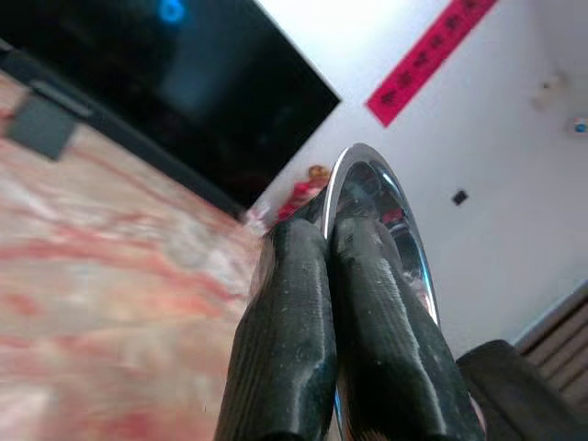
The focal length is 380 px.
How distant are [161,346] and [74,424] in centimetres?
10.7

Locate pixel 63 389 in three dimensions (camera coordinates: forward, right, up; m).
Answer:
(0.231, -0.148, -0.107)

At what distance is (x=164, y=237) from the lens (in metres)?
0.50

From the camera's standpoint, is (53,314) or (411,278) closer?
(411,278)

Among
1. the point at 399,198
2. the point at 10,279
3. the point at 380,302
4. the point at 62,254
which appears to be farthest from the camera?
the point at 62,254

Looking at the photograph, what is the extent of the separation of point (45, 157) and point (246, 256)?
347 mm

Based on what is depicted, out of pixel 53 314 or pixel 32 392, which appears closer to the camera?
pixel 32 392

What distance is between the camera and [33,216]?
0.35 m

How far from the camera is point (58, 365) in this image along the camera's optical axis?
242 mm

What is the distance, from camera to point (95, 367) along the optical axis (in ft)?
0.85

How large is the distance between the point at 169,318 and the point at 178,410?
0.10 m

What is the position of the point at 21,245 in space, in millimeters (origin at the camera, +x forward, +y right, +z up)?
(305, -231, -21)

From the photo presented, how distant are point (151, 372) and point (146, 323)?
0.06 metres

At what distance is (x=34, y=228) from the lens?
0.33 metres

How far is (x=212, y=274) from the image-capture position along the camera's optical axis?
515 mm

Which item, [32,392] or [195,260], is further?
[195,260]

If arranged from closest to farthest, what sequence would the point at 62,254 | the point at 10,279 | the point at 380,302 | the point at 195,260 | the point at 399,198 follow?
the point at 380,302 → the point at 399,198 → the point at 10,279 → the point at 62,254 → the point at 195,260

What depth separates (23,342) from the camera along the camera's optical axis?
238 mm

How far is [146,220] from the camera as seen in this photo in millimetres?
504

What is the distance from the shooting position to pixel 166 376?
30.0 cm

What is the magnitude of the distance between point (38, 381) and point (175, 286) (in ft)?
0.65

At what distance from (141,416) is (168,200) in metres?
0.43

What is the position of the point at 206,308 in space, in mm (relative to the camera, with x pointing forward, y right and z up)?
(431, -107, -103)
